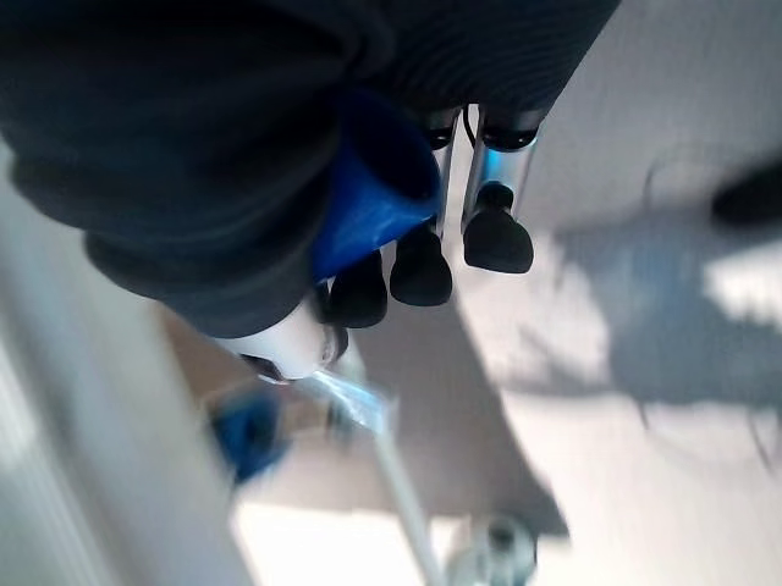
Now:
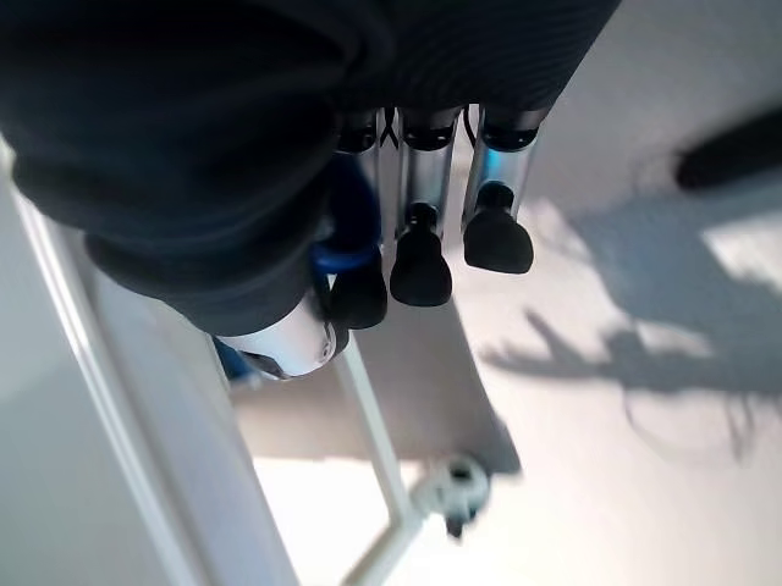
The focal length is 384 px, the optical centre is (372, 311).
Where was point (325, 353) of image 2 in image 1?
on the gripper
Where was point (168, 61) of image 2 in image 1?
on the gripper
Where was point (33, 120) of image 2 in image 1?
on the gripper
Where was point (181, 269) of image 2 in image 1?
on the gripper
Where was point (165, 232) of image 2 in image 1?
on the gripper
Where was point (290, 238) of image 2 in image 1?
on the gripper
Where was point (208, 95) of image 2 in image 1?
on the gripper
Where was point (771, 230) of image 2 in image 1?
out of view
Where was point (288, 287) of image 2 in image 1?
on the gripper
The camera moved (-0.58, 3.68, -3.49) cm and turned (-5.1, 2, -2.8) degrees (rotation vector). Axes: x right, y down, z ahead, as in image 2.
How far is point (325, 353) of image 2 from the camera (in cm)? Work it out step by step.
In image 1: it moves with the camera, so can't triangulate
Depth by eye ≈ 12.1 cm
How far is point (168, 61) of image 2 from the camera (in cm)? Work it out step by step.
In image 1: it moves with the camera, so can't triangulate
Depth by eye ≈ 4.2 cm
